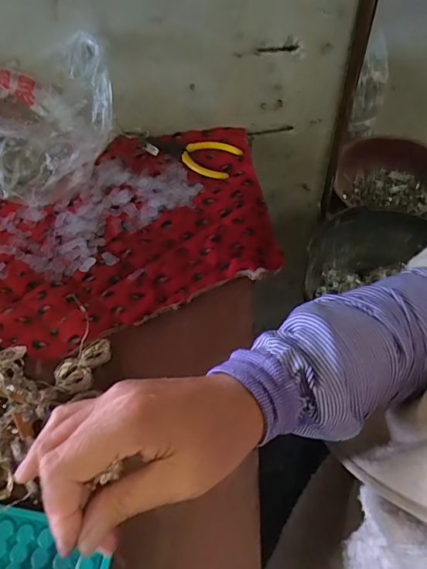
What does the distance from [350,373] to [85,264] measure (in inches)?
10.64

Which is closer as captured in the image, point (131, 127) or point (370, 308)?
point (370, 308)

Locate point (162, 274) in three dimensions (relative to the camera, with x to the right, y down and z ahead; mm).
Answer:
(-48, -10, 416)

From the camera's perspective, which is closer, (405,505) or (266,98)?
(405,505)

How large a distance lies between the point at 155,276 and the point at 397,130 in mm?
2054

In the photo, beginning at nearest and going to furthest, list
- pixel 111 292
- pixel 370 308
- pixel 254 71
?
pixel 370 308 → pixel 111 292 → pixel 254 71

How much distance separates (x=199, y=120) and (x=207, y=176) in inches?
3.12

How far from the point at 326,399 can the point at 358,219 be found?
3.050 ft

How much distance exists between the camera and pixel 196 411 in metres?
0.235

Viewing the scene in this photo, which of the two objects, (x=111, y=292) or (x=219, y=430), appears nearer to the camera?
(x=219, y=430)

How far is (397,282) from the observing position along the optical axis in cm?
35.2

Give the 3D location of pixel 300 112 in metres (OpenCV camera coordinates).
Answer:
(0.102, -0.202, 0.512)

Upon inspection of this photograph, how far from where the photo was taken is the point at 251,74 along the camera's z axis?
474 mm

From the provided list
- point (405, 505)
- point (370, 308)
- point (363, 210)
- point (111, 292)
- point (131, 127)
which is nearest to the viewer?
point (405, 505)

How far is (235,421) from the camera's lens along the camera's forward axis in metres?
0.246

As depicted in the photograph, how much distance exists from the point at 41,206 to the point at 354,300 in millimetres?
341

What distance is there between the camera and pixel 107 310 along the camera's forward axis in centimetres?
40.1

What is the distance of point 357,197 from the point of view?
4.620 ft

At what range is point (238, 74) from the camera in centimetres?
47.4

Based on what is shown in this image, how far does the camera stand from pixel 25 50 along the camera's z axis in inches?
17.66

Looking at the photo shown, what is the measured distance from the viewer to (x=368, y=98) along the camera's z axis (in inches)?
65.87

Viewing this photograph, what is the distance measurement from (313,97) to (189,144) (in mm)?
151

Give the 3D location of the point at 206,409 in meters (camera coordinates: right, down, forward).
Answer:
(-0.004, 0.068, 0.238)
